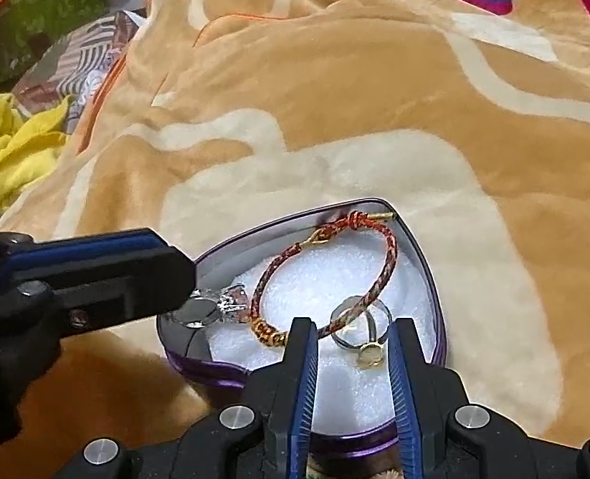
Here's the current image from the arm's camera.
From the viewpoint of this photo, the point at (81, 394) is 6 inches away.
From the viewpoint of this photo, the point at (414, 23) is 11 inches away.
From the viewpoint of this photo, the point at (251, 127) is 10 inches away.
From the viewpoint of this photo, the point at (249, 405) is 3 inches away.
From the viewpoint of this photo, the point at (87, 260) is 4 inches away.
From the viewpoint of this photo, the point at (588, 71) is 14 inches away.
